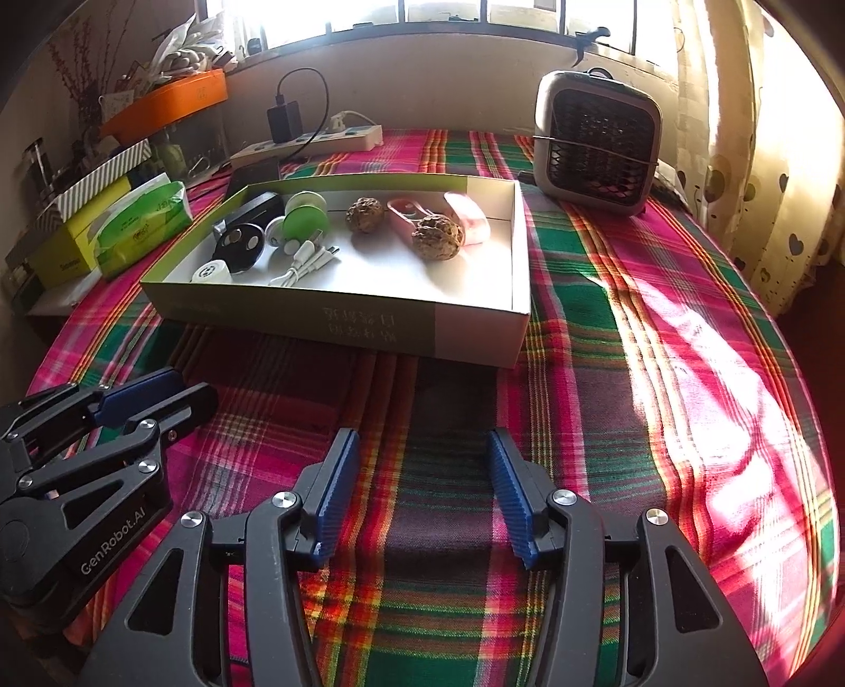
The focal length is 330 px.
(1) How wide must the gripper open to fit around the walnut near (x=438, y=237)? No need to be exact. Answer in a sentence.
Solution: I'd put it at 3 cm.
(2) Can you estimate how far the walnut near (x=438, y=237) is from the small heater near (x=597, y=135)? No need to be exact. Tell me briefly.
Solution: ~19 cm
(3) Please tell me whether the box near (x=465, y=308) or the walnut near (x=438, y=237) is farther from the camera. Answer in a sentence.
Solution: The walnut is the farther one.
